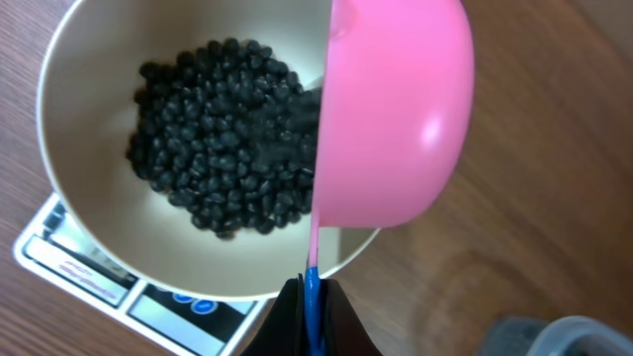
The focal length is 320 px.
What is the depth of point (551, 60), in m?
0.33
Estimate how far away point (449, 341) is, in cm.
28.0
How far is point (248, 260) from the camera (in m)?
0.18
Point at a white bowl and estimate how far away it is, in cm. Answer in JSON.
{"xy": [115, 34], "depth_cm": 15.2}
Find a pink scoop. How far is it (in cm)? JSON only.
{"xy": [401, 65], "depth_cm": 8.4}
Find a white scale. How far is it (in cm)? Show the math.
Position in the image: (199, 326)
Endpoints: (26, 228), (241, 337)
Size in pixels = sqrt((241 - 26)^2 + (337 - 228)^2) = 241 px
Physical size ≈ 15.2 cm
Depth = focal length * physical size / size in pixels = 320 * 15.2 / 241 = 20.2 cm
